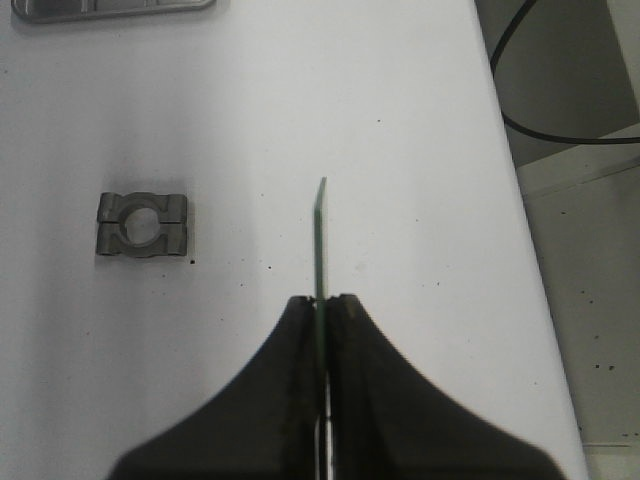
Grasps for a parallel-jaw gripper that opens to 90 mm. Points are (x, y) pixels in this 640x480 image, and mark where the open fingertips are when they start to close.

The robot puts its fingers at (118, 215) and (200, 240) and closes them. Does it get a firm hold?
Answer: No

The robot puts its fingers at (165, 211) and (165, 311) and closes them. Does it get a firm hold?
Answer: No

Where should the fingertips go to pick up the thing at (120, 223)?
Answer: [[141, 276], [150, 179]]

